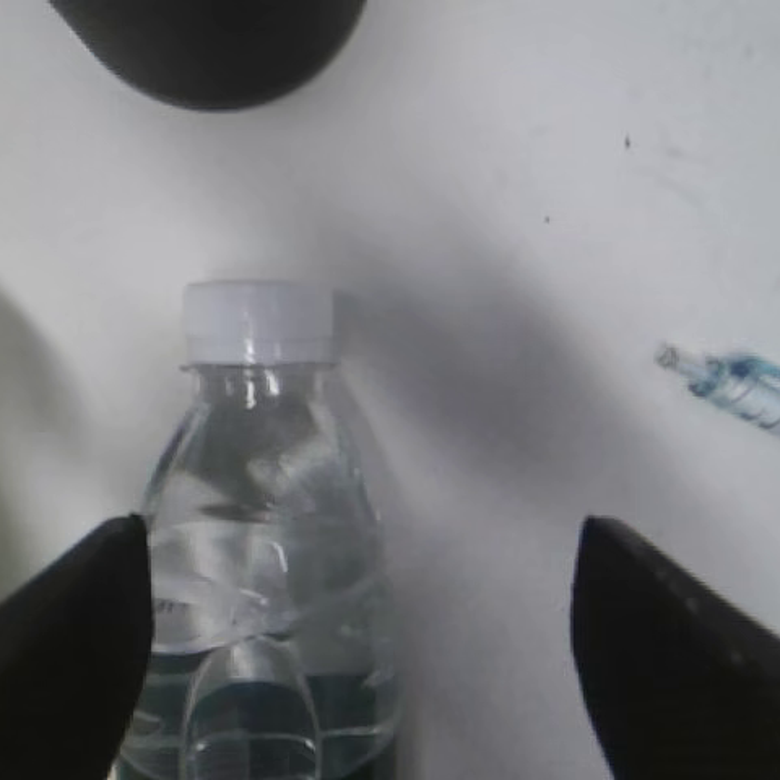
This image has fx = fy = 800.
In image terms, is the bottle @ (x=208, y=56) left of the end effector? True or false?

True

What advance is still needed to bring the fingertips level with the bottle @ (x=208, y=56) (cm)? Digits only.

7.3

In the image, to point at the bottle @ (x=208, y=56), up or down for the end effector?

up

